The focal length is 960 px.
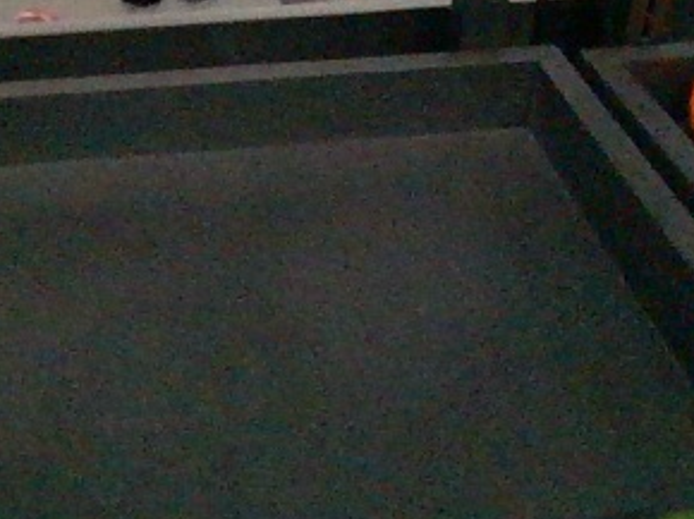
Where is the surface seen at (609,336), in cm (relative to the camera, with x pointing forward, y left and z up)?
(69.2, -18.0, -5.2)

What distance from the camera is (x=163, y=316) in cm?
68.4

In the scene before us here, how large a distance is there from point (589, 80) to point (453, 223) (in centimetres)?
19.7

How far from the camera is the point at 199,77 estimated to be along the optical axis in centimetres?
82.1

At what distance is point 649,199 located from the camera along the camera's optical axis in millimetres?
708

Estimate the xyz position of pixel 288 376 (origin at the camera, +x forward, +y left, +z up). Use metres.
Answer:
(0.647, 0.040, -0.077)

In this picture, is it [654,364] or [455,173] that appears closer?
[654,364]

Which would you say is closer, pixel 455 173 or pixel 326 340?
pixel 326 340

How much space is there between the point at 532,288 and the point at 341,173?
0.20 m

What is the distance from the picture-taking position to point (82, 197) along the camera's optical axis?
2.598 ft

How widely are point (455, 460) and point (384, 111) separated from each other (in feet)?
1.19

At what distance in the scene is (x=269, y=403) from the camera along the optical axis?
2.060 feet

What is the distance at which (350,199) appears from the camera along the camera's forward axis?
80.6 centimetres

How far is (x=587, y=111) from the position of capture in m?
0.80

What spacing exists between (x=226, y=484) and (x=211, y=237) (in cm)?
23.7

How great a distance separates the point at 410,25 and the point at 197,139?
24.4 centimetres

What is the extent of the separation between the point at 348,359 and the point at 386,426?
0.06 meters

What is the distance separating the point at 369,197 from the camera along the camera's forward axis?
0.81 meters

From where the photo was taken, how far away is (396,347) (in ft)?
2.20

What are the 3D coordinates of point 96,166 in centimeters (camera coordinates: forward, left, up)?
(82.7, 22.2, 8.3)
